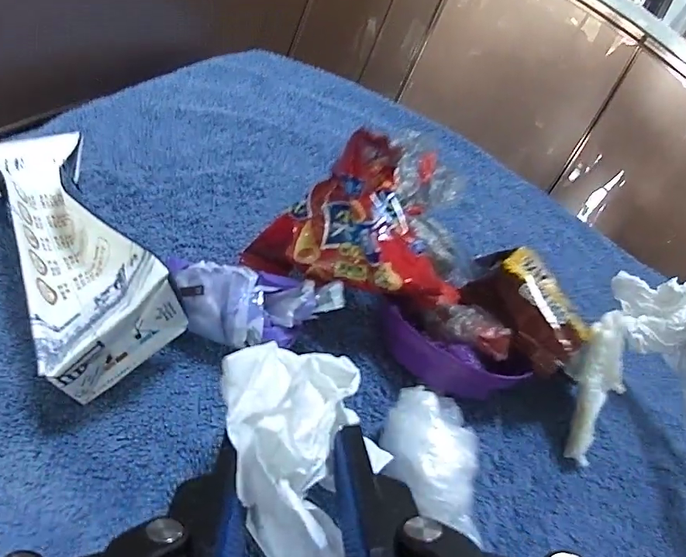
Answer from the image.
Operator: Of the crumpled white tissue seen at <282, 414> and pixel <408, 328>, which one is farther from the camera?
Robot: That would be pixel <408, 328>.
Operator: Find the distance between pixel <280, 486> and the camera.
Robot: About 102 mm.
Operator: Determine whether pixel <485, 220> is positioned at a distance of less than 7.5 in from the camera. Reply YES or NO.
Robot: NO.
